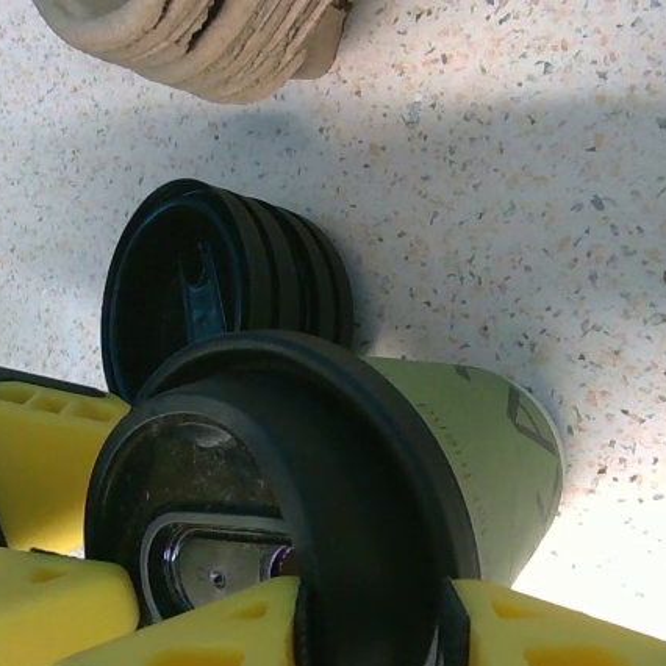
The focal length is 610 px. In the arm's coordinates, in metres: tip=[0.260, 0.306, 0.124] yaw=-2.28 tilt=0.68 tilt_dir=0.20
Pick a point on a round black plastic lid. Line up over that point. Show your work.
Round black plastic lid: at (341, 454)
Spot straight below the gripper: (381, 608)
Gap right in the image ≈ -0.006 m
Gap up in the image ≈ 0.024 m
Image right, in the arm's axes = (cos(yaw), sin(yaw)) = (cos(-2.28), sin(-2.28)) = (-0.651, -0.759)
Image up, in the arm's axes = (-sin(yaw), cos(yaw)) = (0.759, -0.651)
Move = gap right * image right + gap up * image up = -0.006 * (-0.651, -0.759) + 0.024 * (0.759, -0.651) = (0.022, -0.011) m
New position = tip + move = (0.260, 0.306) + (0.022, -0.011) = (0.282, 0.295) m
Distance to move = sqrt(0.022^2 + (-0.011)^2) = 0.025 m
Lined up already (within 0.02 m)? 0.025 >= 0.02, so no
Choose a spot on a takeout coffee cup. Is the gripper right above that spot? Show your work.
Takeout coffee cup: at (488, 454)
Spot straight below the gripper: (381, 608)
Gap right in the image ≈ 0.001 m
Gap up in the image ≈ 0.018 m
Image right, in the arm's axes = (cos(yaw), sin(yaw)) = (cos(-2.28), sin(-2.28)) = (-0.651, -0.759)
Image up, in the arm's axes = (-sin(yaw), cos(yaw)) = (0.759, -0.651)
Move = gap right * image right + gap up * image up = 0.001 * (-0.651, -0.759) + 0.018 * (0.759, -0.651) = (0.013, -0.012) m
New position = tip + move = (0.260, 0.306) + (0.013, -0.012) = (0.273, 0.294) m
Distance to move = sqrt(0.013^2 + (-0.012)^2) = 0.018 m
Lined up (within 0.02 m)? 0.018 < 0.02, so yes
